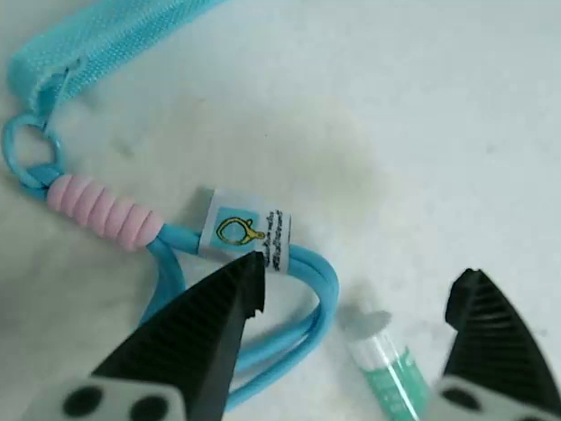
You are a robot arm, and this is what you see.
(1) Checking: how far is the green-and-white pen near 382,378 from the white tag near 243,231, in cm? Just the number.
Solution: 8.6
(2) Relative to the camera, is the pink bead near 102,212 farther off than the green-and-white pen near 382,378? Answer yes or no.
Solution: No.
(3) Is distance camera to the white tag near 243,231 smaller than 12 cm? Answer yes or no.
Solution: No.
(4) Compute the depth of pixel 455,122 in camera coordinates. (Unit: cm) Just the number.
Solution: 20.6
